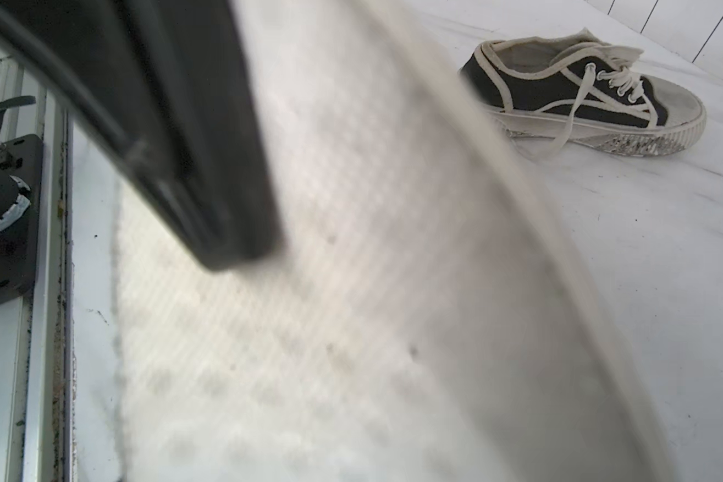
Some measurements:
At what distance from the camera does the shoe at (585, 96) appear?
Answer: 338 mm
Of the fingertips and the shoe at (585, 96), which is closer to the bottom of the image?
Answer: the fingertips
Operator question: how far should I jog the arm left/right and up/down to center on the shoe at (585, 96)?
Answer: 177 mm right, 14 mm up
